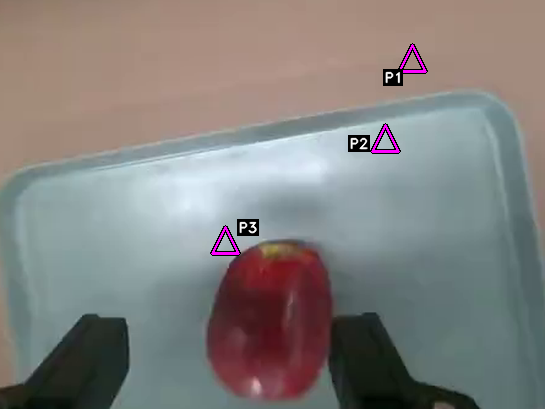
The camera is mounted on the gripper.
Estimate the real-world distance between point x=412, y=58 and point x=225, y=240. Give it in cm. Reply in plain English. distance from point x=412, y=58 to point x=225, y=240 is roughly 17.4 cm
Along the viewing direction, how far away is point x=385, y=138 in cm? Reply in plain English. Point x=385, y=138 lies at roughly 31.3 cm from the camera.
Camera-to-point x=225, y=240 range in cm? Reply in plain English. Measured from the camera, point x=225, y=240 is 32.2 cm away.
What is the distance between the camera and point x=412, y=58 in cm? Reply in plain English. Point x=412, y=58 has a depth from the camera of 31.1 cm.
